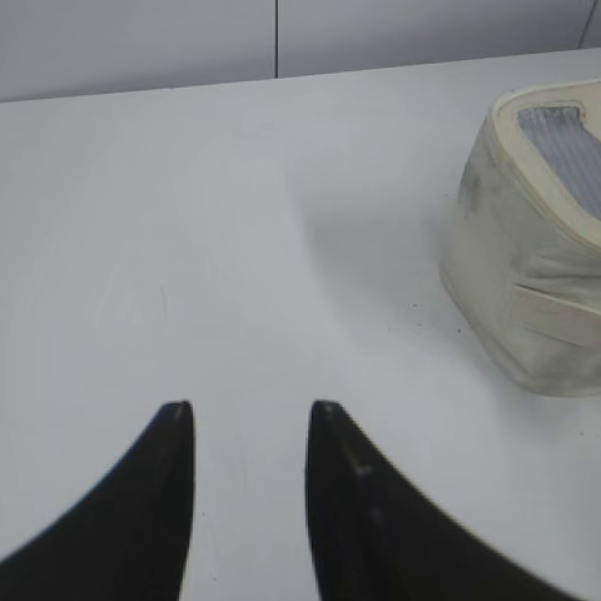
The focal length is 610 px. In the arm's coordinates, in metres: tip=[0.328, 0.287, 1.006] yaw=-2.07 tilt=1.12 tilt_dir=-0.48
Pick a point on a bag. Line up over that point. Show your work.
Bag: pixel (539, 269)
Where the gripper would land: below the image
Error right in the image ≈ 0.157 m
Error up in the image ≈ 0.182 m
Image right, in the arm's axes = (cos(yaw), sin(yaw)) = (cos(-2.07), sin(-2.07)) = (-0.479, -0.878)
Image up, in the arm's axes = (-sin(yaw), cos(yaw)) = (0.878, -0.479)
Move = error right × image right + error up × image up = 0.157 × (-0.479, -0.878) + 0.182 × (0.878, -0.479) = (0.085, -0.225) m
Target = tip + move = (0.328, 0.287) + (0.085, -0.225) = (0.413, 0.062) m
Length of the move = √(0.085² + (-0.225)²) = 0.241 m
Lined up already (within 0.02 m)? 0.241 ≥ 0.02, so no
